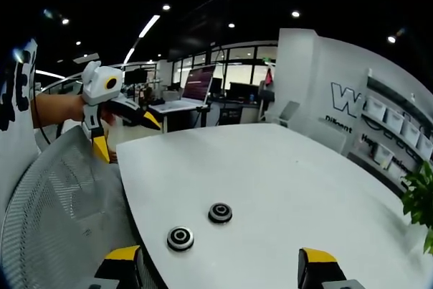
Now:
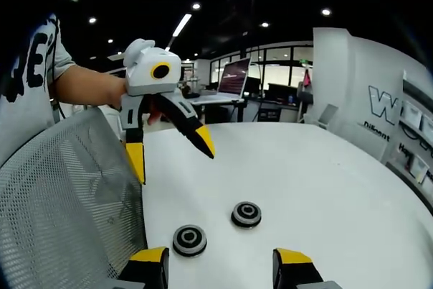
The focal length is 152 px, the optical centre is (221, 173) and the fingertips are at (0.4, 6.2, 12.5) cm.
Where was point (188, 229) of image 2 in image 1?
[179, 230]
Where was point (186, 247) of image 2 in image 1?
[178, 244]
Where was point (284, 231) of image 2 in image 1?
[256, 224]
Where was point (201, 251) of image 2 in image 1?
[190, 246]
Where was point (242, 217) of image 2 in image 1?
[217, 215]
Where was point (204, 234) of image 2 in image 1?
[191, 232]
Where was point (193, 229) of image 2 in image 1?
[182, 229]
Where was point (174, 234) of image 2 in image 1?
[168, 233]
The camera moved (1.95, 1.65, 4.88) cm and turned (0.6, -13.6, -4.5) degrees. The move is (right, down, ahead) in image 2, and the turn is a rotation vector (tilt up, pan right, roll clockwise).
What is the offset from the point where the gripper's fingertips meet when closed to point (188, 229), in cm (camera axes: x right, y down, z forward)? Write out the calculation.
In image 1: (179, 230)
Lens distortion: too large to triangulate
Estimated depth ≈ 18.4 cm
Right of the camera ≈ -4.2 cm
Down from the camera ≈ 7.2 cm
From the fingertips = (right, down, depth) − fingertips = (-4.2, 7.2, 18.4) − (0.4, 6.2, 12.5) = (-4.6, 1.0, 5.9) cm
Between the fingers? no
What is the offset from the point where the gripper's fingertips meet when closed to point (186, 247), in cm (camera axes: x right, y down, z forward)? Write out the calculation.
In image 1: (178, 244)
Lens distortion: too large to triangulate
Estimated depth ≈ 16.2 cm
Right of the camera ≈ -4.2 cm
Down from the camera ≈ 8.7 cm
From the fingertips = (right, down, depth) − fingertips = (-4.2, 8.7, 16.2) − (0.4, 6.2, 12.5) = (-4.6, 2.5, 3.7) cm
Between the fingers? no
